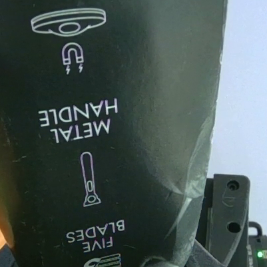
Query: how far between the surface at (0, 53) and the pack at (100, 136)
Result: 21 mm
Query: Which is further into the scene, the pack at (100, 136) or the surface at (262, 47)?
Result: the surface at (262, 47)
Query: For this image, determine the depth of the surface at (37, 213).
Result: 80 mm
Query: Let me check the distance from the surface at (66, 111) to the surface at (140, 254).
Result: 38 mm
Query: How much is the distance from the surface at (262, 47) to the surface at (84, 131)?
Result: 678 mm
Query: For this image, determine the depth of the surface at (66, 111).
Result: 71 mm
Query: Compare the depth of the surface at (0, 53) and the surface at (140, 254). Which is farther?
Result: the surface at (140, 254)
